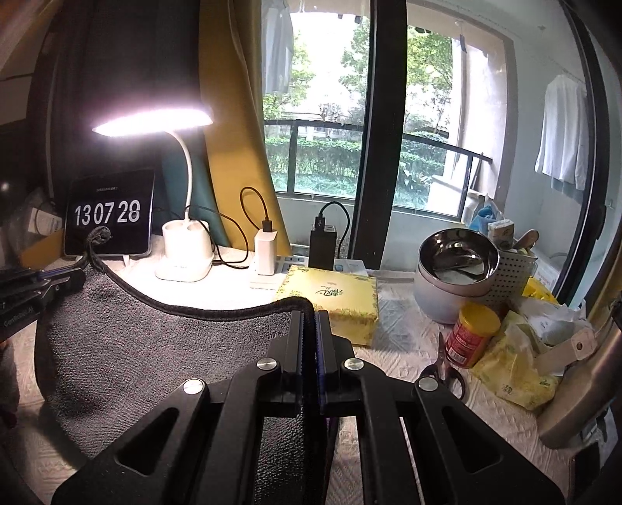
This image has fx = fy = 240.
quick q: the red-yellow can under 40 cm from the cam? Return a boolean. True
